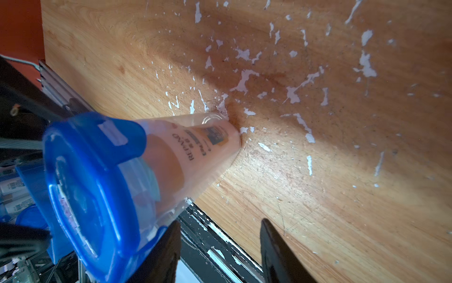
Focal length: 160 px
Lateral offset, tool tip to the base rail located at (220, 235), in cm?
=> 0.3 centimeters left
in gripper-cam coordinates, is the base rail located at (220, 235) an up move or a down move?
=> Down
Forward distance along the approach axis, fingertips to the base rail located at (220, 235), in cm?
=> Approx. 9.1 centimeters
